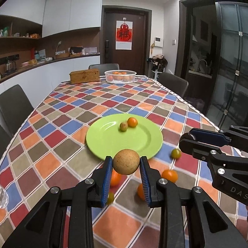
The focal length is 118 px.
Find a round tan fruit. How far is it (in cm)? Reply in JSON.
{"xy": [126, 162], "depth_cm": 10.6}
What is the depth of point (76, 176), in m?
0.23
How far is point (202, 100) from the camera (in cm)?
212.0
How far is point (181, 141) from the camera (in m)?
0.13
